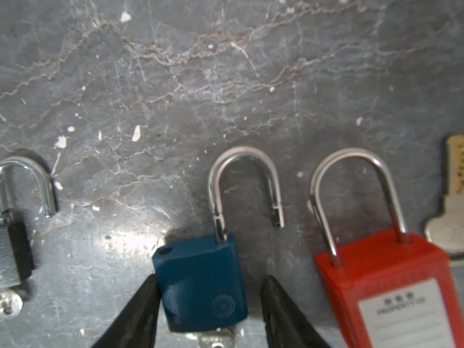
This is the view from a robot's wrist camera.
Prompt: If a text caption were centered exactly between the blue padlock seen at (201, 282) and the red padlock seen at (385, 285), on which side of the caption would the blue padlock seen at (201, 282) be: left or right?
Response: Left

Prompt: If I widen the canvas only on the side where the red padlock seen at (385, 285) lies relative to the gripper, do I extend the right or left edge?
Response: Right

